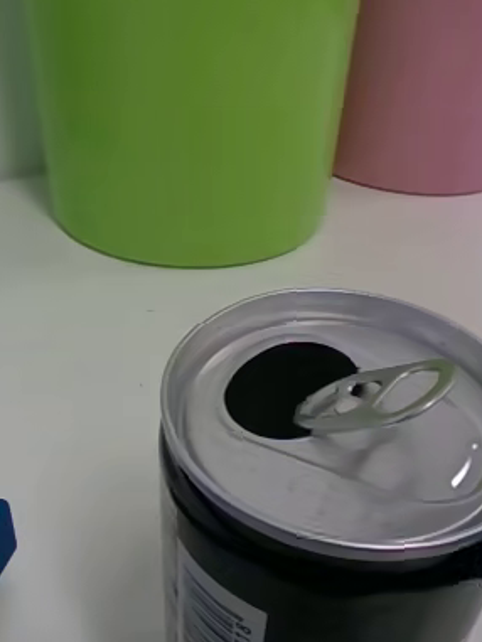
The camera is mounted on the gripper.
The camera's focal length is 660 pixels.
> Is the surface at [118, 223] nearer to the camera than the can @ [346, 543], or the other way round?
(A) the surface at [118, 223] (B) the can @ [346, 543]
(B)
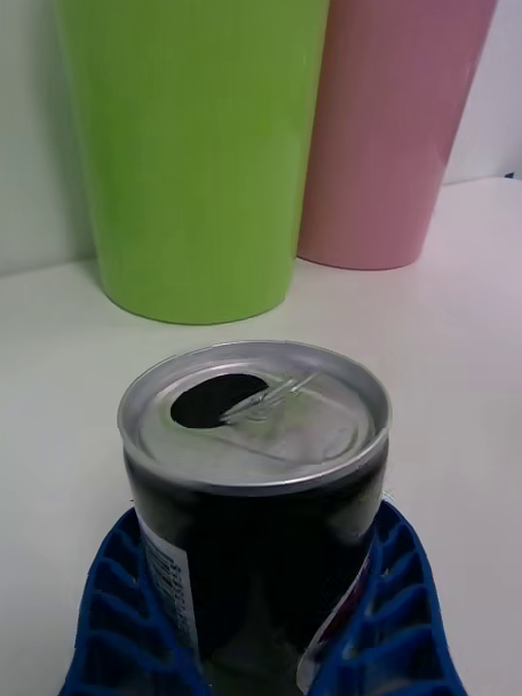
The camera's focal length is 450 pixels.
> Is the surface at [428, 121] nearer to the camera than the surface at [95, 124], or the other way round?
(A) the surface at [428, 121] (B) the surface at [95, 124]
(B)
